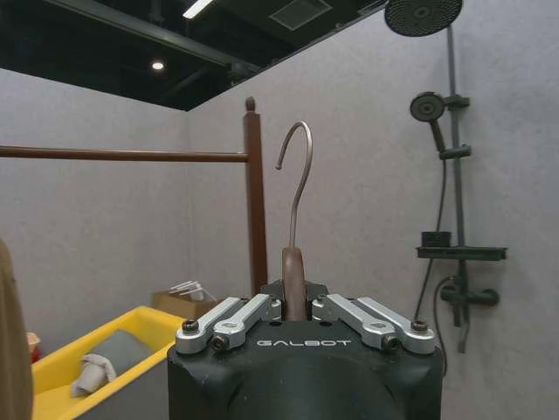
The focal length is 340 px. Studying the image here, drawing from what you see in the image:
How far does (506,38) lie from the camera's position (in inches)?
46.91

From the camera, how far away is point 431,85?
1372 mm

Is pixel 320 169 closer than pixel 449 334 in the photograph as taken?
No

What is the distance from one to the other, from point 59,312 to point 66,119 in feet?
3.993

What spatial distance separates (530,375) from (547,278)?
331 mm

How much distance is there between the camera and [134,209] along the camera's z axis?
243.3cm

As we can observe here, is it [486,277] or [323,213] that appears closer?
[486,277]

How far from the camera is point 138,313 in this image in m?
2.090

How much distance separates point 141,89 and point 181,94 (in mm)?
632

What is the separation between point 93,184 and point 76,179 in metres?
0.105

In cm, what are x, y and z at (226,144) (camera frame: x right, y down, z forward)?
(-33.9, -46.8, 237.5)

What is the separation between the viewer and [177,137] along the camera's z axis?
268.5 cm

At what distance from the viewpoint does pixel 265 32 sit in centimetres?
440.0

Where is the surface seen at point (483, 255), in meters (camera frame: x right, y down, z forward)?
(0.692, 0.145, 1.135)

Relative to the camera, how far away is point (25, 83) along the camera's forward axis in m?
2.045

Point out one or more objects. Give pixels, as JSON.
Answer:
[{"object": "metal hook", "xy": [309, 153]}]

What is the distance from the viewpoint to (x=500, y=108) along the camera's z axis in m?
1.203

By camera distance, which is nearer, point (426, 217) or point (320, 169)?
point (426, 217)
